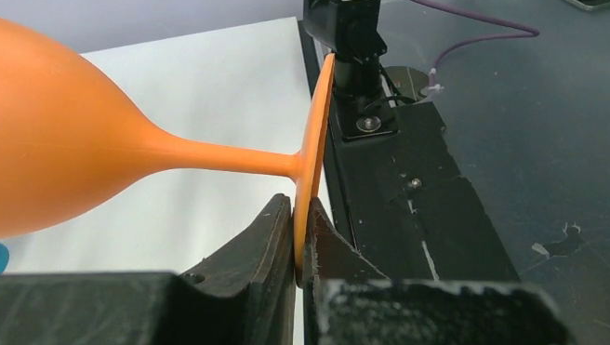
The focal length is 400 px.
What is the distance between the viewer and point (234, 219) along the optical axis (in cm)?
43.6

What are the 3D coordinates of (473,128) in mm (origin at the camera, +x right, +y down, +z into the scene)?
(202, -52, 476)

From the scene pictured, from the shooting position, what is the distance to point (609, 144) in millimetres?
434

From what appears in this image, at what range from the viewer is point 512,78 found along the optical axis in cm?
53.2

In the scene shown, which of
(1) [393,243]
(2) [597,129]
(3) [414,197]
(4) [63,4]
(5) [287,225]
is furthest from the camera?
(4) [63,4]

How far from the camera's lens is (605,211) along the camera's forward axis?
14.92 inches

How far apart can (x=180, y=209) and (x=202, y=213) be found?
0.091 feet

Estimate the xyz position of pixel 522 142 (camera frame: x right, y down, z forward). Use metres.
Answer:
(0.248, -0.034, 0.453)

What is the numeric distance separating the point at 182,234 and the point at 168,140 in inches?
12.53

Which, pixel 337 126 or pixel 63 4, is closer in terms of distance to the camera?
pixel 337 126

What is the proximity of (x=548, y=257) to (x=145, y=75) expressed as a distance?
0.616 m

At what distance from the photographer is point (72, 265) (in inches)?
16.68

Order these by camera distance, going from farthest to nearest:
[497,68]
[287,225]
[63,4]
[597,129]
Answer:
1. [63,4]
2. [497,68]
3. [597,129]
4. [287,225]

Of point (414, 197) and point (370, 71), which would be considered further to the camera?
point (370, 71)

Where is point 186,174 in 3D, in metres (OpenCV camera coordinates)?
(-0.144, 0.002, 0.494)

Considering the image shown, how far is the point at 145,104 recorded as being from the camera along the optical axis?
0.606 meters

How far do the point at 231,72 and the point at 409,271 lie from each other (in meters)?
0.424

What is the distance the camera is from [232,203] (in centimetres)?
45.3

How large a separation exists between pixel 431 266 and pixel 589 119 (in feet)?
0.932

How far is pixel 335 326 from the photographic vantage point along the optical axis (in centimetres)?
3.2

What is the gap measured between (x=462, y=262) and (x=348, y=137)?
0.643 ft

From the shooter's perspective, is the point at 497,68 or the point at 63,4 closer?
the point at 497,68

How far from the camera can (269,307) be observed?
0.227 ft
